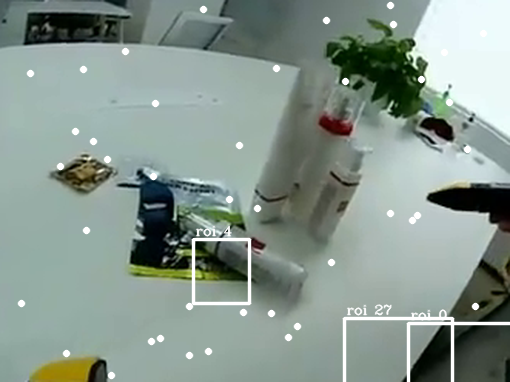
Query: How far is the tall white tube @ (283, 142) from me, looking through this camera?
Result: About 32.4 cm.
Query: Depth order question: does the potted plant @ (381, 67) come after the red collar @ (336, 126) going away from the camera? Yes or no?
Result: Yes.
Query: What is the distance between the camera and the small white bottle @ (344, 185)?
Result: About 33.5 cm.
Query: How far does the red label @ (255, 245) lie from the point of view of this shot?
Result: About 28.6 cm.
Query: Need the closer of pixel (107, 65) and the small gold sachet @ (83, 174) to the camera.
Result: The small gold sachet @ (83, 174).
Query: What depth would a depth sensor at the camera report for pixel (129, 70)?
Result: About 75.5 cm.
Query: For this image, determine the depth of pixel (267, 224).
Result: About 37.8 cm.
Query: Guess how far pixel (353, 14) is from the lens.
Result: About 252.6 cm.
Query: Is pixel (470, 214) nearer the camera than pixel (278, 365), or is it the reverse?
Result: Pixel (278, 365).
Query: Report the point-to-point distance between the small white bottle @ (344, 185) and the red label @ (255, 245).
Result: About 11.9 cm.
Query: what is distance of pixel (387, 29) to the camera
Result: About 102.2 cm.
